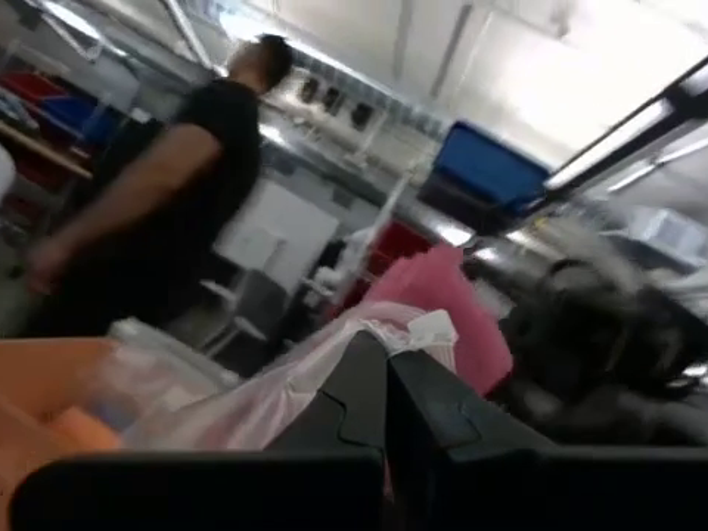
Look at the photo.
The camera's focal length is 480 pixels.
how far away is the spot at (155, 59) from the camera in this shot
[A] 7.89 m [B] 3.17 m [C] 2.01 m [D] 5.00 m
[D] 5.00 m
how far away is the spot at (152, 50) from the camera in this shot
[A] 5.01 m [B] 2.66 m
[A] 5.01 m
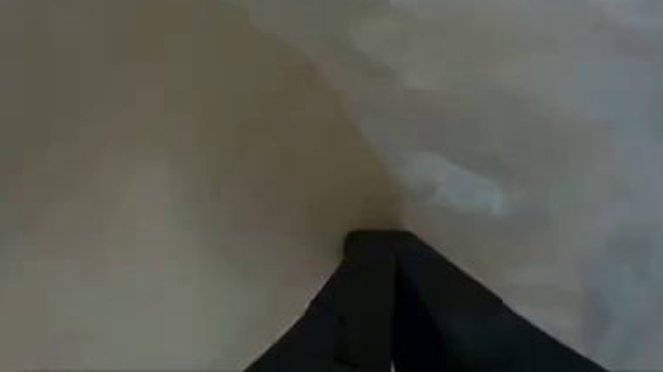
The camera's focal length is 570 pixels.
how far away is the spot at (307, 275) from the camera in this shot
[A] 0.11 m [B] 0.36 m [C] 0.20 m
[A] 0.11 m
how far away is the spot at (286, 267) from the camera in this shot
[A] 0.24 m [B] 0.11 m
[B] 0.11 m
